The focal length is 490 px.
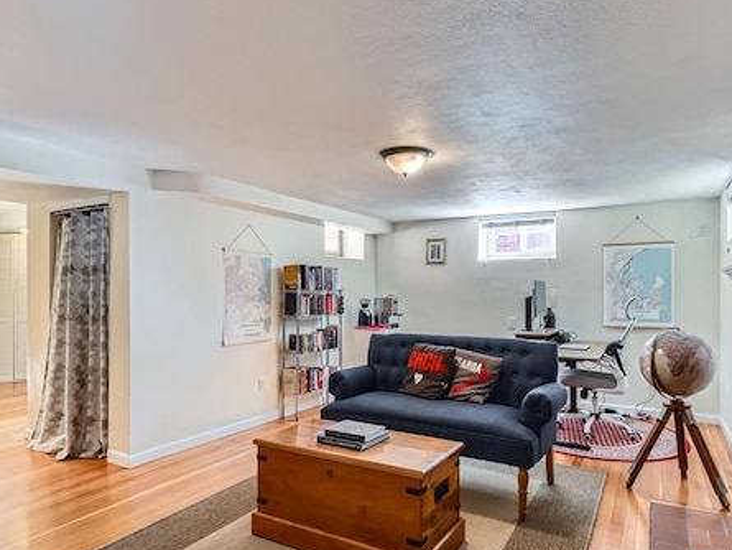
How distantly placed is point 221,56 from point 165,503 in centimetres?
260

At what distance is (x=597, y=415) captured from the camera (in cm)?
464

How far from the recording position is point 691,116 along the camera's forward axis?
2.63m

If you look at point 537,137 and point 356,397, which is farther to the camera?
point 356,397

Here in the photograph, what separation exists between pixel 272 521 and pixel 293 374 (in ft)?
8.46

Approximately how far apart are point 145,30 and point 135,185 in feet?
7.39

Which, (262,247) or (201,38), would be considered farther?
(262,247)

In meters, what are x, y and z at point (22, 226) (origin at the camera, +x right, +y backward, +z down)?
(-4.61, -6.66, -0.64)

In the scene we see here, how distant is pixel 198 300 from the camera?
427 centimetres

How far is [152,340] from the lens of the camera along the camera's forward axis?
3.87m

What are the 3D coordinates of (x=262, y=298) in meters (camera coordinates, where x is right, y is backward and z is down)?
(-1.03, -4.92, 0.24)

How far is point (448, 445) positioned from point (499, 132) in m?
1.78

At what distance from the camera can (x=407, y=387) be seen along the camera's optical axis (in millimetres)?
3650

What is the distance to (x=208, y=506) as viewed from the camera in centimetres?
297

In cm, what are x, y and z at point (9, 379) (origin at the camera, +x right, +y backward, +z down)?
(-490, -676, 144)

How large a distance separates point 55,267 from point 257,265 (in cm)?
171

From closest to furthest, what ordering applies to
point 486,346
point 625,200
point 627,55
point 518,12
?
point 518,12, point 627,55, point 486,346, point 625,200

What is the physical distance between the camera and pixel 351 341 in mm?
6269

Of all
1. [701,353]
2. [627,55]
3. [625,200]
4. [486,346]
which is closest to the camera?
[627,55]

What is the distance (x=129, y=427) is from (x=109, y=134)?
2.12m

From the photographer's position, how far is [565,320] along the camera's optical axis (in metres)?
5.53

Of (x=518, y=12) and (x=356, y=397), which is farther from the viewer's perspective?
(x=356, y=397)

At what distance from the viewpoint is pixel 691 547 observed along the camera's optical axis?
8.05 ft
